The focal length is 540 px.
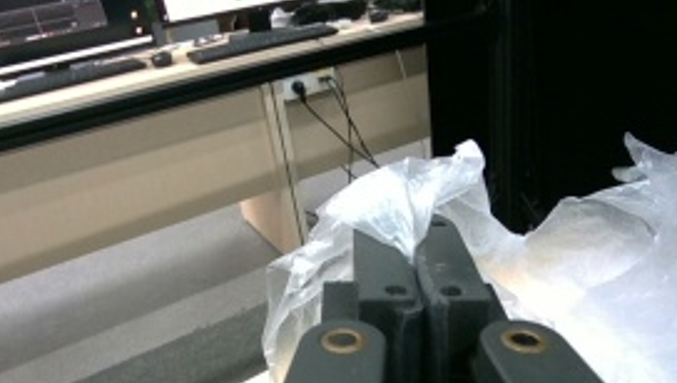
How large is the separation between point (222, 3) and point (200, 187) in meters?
0.591

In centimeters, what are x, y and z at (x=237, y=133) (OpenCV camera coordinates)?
(-29.8, -17.2, 162.7)

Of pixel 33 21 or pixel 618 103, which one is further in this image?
pixel 33 21

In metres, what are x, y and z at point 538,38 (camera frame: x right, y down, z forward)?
(0.501, -0.381, 1.348)

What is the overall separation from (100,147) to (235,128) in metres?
0.372

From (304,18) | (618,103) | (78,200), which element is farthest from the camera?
(304,18)

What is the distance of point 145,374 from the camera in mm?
1547

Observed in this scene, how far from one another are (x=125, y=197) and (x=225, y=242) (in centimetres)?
74.9

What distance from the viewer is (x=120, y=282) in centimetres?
204.8

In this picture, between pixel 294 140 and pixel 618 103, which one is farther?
pixel 294 140

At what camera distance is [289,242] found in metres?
1.937

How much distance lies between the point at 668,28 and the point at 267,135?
3.545 feet

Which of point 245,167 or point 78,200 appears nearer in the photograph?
point 78,200

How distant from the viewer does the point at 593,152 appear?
1.340 meters

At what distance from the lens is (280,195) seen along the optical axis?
1.817 metres

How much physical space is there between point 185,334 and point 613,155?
1336mm

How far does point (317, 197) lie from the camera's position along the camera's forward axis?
7.930ft

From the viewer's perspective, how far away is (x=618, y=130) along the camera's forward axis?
4.101 feet

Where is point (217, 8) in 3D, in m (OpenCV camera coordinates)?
(-0.378, -0.574, 1.739)

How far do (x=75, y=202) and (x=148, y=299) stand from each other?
583mm

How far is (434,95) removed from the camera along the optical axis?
1.442m

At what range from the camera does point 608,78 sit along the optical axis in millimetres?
1224

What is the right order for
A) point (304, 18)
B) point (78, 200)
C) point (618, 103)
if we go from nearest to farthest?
1. point (618, 103)
2. point (78, 200)
3. point (304, 18)
